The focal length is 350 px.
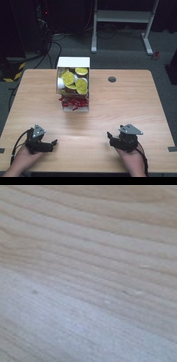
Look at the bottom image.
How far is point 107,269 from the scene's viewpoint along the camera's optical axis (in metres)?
0.164

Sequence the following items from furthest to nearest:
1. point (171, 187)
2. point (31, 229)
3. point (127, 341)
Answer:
point (171, 187), point (31, 229), point (127, 341)

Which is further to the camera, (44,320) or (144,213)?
(144,213)

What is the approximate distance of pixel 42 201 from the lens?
0.617 ft

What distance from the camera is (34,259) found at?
165 millimetres

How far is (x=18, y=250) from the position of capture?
168mm

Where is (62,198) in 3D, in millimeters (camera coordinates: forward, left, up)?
(190, 15, 41)

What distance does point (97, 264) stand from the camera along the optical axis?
16.5 centimetres

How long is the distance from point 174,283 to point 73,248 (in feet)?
0.164

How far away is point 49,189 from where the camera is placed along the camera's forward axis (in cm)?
19.4

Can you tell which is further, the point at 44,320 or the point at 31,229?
the point at 31,229

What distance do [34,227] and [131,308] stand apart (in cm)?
6.4

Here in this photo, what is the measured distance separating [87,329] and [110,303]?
0.052 ft

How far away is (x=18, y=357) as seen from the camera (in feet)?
0.450

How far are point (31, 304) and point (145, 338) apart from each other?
5.0 centimetres

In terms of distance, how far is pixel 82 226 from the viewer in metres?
0.179

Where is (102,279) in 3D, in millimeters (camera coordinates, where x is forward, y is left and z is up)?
(161, -6, -2)

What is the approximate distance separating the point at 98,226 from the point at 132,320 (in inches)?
2.16

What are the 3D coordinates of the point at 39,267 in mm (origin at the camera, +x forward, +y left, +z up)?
(163, 23, 3)

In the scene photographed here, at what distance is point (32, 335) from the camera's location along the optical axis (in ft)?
0.470

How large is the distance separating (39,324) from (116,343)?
33mm

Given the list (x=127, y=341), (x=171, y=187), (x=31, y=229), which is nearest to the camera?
(x=127, y=341)
